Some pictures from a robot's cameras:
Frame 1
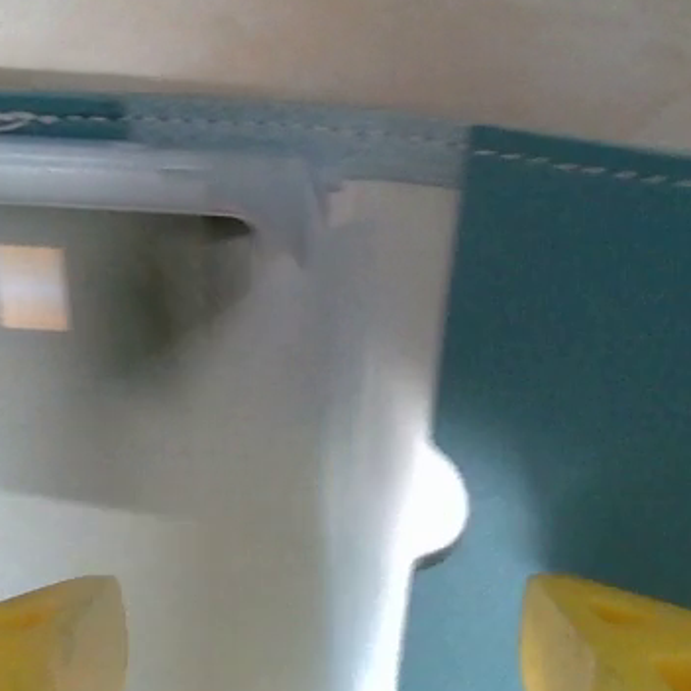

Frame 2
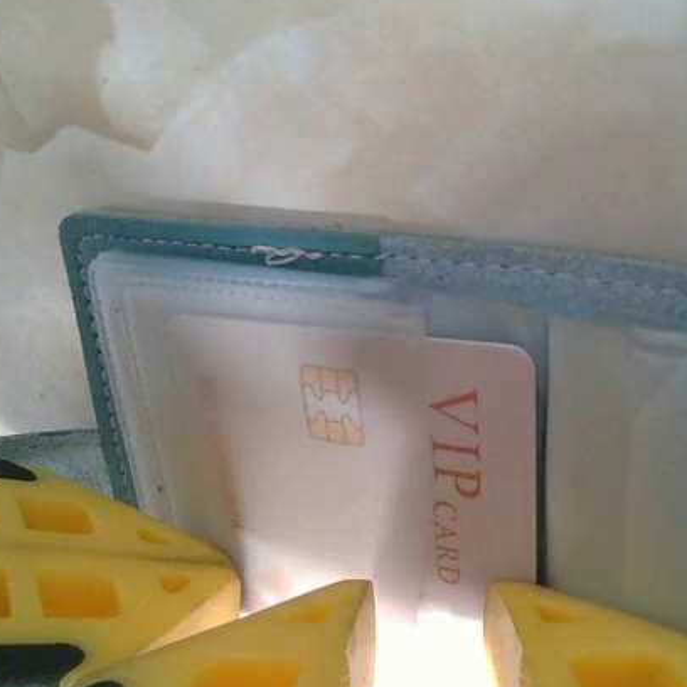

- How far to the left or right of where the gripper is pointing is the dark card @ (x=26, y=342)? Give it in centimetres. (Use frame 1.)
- About 4.1 cm left, I think.
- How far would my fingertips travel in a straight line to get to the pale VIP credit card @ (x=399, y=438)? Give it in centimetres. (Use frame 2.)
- roughly 2.6 cm
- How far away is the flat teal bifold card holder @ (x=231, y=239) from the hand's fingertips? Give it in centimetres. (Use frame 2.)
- It measures 6.0 cm.
